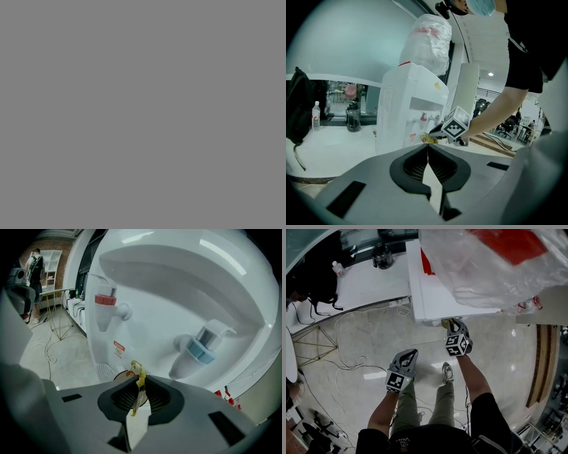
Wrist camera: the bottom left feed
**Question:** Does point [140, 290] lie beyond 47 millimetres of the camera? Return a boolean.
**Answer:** true

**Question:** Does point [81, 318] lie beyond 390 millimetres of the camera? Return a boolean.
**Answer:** true

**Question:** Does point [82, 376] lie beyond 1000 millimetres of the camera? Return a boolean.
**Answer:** false

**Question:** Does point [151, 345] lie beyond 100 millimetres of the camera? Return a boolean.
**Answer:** true

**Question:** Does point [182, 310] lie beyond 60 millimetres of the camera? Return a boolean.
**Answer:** true

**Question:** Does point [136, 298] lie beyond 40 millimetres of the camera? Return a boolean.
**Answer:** true

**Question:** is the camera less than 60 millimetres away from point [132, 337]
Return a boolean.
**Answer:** false

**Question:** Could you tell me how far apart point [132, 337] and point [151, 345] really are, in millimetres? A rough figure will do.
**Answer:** 45

